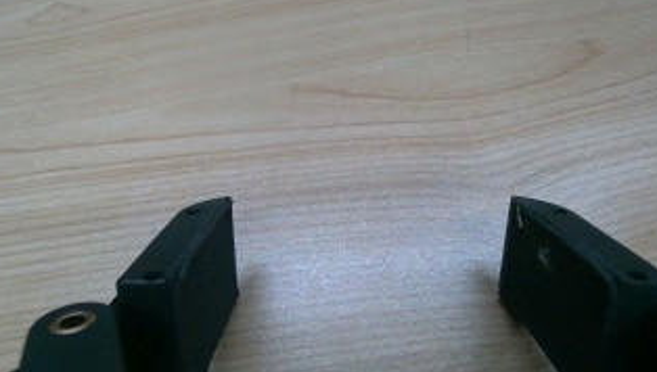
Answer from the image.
Measured from the camera, the closer of the surface at [208, 337] and the surface at [7, 337] is the surface at [208, 337].
As the crow flies, the surface at [626, 67] to the surface at [534, 335] is 10 centimeters.
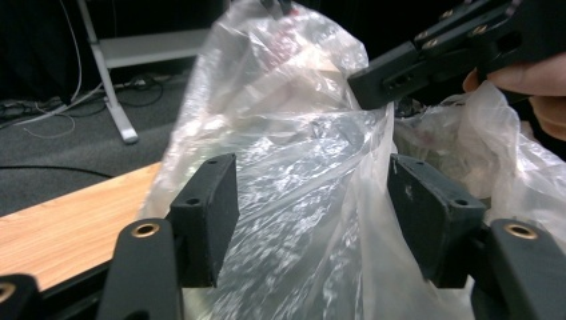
Measured from the camera, the closer of the surface at [14, 128] and the surface at [397, 179] is the surface at [397, 179].
As the crow flies, the surface at [397, 179] to the surface at [543, 90] is 11 centimeters.
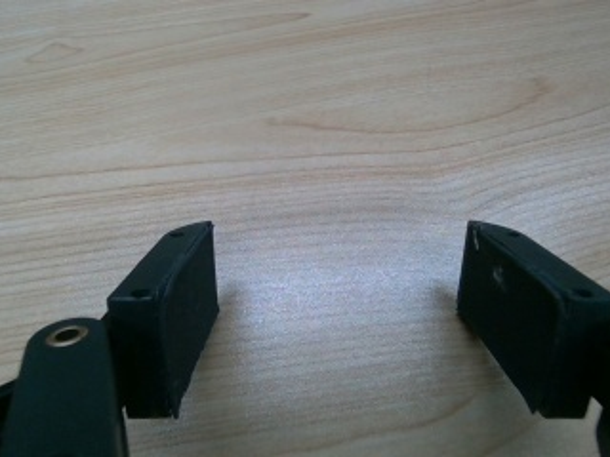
Measured from the camera, the closer of the surface at [86, 73] and the surface at [336, 174] is the surface at [336, 174].
As the crow flies, the surface at [584, 39] to the surface at [86, 73] is 19 centimeters.
